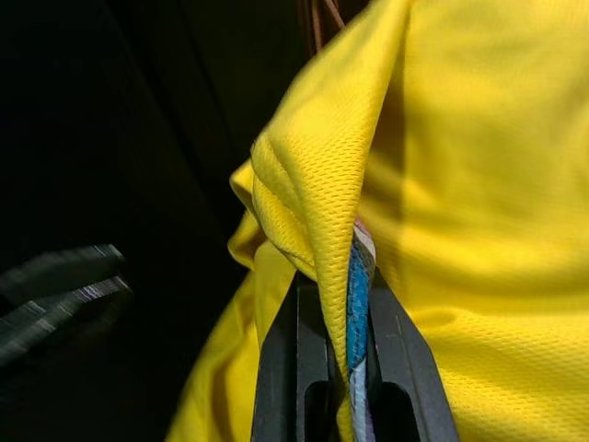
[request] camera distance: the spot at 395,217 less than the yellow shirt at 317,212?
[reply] no
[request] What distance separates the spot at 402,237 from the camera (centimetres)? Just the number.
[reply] 11.0
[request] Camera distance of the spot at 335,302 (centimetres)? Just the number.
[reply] 7.3
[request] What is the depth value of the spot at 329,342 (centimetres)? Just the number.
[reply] 7.3
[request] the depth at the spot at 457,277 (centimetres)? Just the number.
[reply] 9.9
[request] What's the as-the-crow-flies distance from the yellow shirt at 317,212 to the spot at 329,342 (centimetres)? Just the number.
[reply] 2.6
